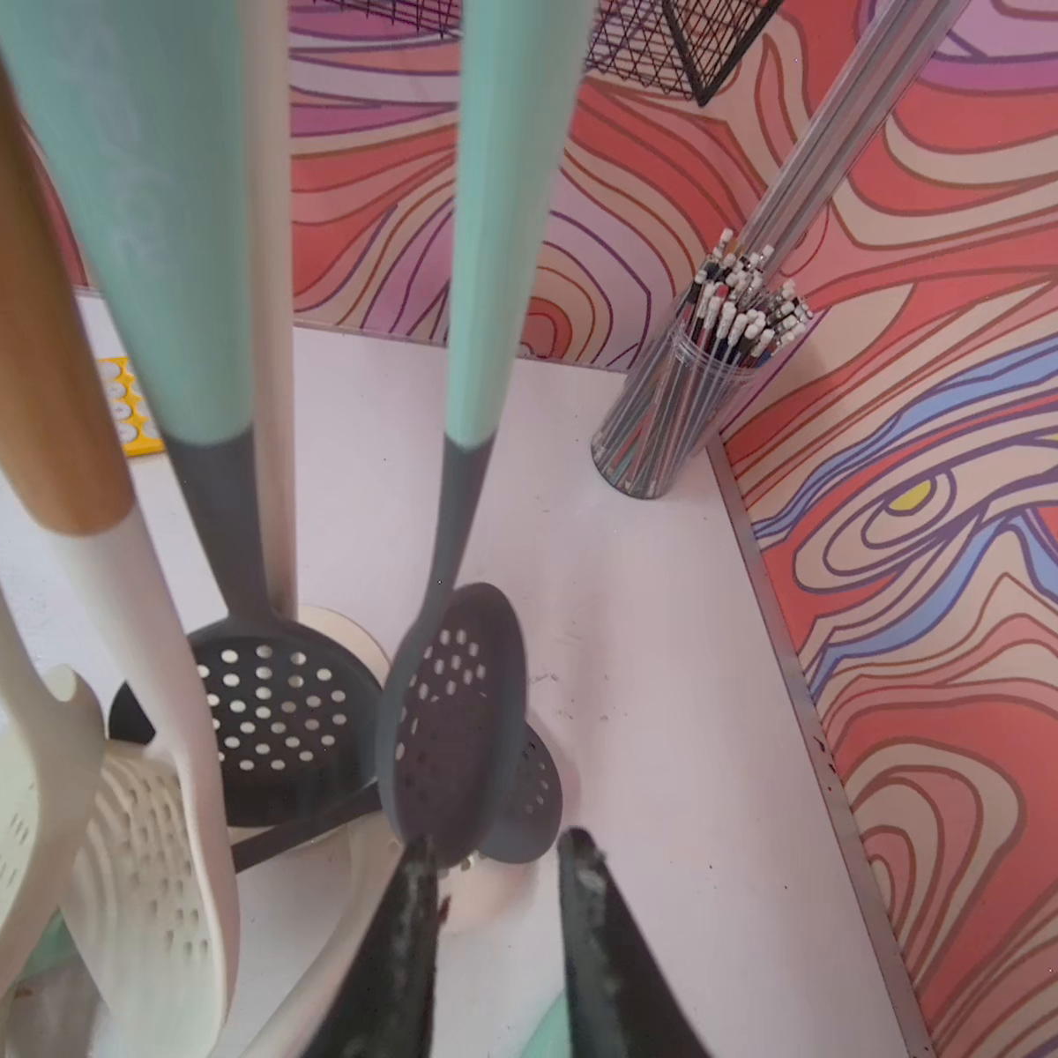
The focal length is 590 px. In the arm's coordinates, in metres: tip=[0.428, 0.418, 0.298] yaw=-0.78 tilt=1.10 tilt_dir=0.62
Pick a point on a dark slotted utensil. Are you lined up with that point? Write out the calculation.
Dark slotted utensil: at (289, 692)
Spot straight below the gripper: (331, 940)
Offset right in the picture ≈ -0.041 m
Offset up in the picture ≈ 0.073 m
Picture right, in the arm's axes = (cos(yaw), sin(yaw)) = (cos(-0.78), sin(-0.78)) = (0.711, -0.703)
Picture up, in the arm's axes = (-sin(yaw), cos(yaw)) = (0.703, 0.711)
Move = offset right × picture right + offset up × picture up = -0.041 × (0.711, -0.703) + 0.073 × (0.703, 0.711) = (0.022, 0.081) m
Target = tip + move = (0.428, 0.418) + (0.022, 0.081) = (0.450, 0.499) m
Length of the move = √(0.022² + 0.081²) = 0.084 m
Lined up (within 0.02 m)? 0.084 ≥ 0.02, so no
